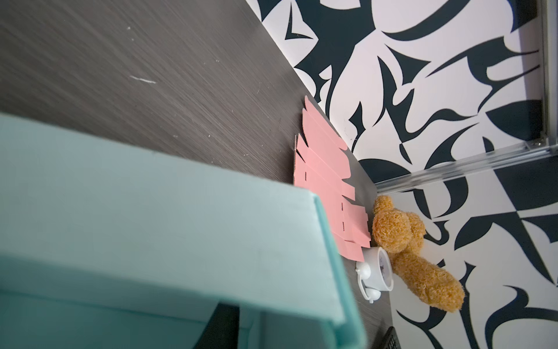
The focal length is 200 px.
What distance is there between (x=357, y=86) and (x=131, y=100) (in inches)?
20.71

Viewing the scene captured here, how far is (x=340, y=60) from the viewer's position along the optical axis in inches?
19.24

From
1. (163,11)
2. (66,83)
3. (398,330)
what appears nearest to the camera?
(66,83)

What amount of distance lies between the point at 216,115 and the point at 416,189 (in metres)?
0.736

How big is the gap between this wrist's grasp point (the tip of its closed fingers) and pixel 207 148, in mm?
178

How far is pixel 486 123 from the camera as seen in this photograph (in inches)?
20.47

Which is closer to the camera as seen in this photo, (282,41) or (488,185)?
(282,41)

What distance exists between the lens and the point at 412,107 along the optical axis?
532mm

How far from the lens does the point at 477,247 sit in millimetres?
501

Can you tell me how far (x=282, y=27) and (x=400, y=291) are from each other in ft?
2.402

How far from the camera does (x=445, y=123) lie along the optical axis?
54.3 centimetres

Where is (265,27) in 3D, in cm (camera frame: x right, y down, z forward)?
(-0.3, -31.1, 43.5)

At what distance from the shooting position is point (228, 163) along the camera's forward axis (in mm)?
252

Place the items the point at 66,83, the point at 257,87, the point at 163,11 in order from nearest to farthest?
1. the point at 66,83
2. the point at 163,11
3. the point at 257,87

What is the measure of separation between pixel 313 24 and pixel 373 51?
0.155m

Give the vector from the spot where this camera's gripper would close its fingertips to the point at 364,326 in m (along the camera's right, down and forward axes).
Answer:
(0.191, 0.222, 0.283)

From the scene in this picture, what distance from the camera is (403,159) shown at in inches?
25.81

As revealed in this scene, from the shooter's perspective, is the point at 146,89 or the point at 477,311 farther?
the point at 477,311

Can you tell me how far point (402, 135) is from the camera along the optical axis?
23.43 inches

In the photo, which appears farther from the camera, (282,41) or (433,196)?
(433,196)

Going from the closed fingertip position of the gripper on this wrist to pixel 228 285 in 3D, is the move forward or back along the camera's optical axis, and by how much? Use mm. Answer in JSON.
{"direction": "back", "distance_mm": 55}

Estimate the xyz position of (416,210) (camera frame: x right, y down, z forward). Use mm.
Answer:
(498, 105, 644)

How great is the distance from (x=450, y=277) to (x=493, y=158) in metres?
0.430

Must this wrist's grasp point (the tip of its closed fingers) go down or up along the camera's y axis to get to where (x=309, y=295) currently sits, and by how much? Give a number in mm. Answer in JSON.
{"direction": "up", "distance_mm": 26}

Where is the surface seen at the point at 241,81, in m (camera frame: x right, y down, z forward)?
(-0.040, -0.146, 0.320)

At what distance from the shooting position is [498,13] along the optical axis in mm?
379

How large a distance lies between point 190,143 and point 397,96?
1.818 ft
